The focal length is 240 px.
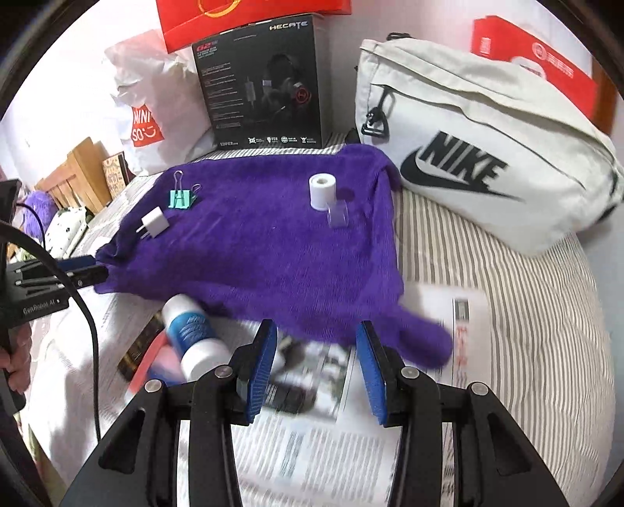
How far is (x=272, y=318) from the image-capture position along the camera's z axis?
0.17 metres

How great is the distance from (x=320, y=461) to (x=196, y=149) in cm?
50.5

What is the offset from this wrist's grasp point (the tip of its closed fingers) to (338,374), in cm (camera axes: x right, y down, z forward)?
(1.4, 4.2, 3.2)

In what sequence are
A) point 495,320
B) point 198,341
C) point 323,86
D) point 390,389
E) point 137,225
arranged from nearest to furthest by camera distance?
point 390,389, point 198,341, point 495,320, point 137,225, point 323,86

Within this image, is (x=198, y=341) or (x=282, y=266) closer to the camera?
(x=198, y=341)

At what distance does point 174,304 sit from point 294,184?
205 mm

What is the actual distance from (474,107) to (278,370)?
309 millimetres

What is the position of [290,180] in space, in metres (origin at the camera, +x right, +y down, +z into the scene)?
(-0.034, -0.110, 0.297)

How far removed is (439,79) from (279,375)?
0.33 meters

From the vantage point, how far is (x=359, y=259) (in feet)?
0.71

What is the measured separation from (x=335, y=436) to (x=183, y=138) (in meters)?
0.49

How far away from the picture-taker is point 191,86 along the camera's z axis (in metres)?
0.30

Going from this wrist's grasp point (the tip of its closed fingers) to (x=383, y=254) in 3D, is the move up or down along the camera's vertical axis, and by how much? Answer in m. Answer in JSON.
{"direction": "up", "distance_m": 0.045}

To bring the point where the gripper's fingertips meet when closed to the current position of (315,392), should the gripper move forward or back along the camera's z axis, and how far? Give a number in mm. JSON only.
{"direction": "forward", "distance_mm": 24}

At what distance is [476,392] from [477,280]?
0.562 feet

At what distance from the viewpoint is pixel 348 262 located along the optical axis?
0.707 ft

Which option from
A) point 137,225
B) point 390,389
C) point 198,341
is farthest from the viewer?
point 137,225

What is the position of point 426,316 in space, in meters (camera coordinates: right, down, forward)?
(0.088, 0.041, 0.175)

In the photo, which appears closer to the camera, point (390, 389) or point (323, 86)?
point (390, 389)

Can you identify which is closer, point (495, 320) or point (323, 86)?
point (495, 320)

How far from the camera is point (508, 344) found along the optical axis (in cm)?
15.3

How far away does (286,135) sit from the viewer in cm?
36.2

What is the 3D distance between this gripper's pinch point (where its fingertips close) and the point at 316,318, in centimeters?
2.8

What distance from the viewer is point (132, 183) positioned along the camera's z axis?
1.323ft

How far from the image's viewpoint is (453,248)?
0.22 metres

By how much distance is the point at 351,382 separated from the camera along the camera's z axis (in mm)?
156

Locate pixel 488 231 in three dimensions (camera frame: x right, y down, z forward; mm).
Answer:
(201, -40, 227)
